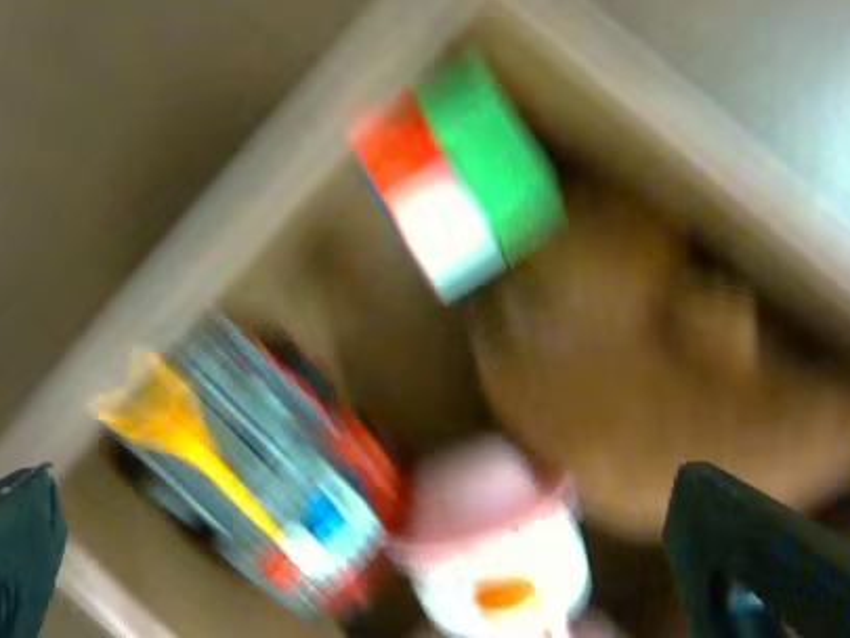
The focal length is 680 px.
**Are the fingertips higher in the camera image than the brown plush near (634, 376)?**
No.

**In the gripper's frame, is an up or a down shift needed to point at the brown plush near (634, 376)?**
Down.

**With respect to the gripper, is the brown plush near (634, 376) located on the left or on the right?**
Right.

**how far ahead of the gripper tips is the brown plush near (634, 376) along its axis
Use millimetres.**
92 mm.

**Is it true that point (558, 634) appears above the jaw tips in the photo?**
No.

